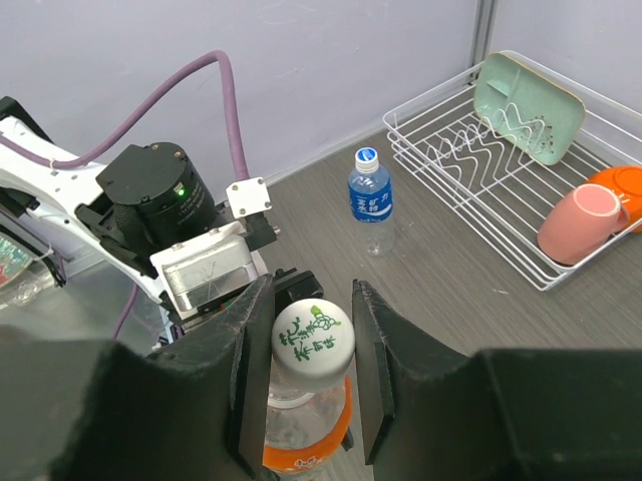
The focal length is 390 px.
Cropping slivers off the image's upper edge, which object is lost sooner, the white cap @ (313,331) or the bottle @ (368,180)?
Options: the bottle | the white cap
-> the bottle
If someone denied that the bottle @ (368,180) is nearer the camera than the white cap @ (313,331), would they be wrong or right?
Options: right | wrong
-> right
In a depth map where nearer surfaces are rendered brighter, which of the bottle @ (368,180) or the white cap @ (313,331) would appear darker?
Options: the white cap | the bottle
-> the bottle
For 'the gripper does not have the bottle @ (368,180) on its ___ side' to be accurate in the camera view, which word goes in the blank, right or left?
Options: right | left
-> left
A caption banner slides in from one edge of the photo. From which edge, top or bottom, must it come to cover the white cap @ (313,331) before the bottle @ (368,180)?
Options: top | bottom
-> bottom
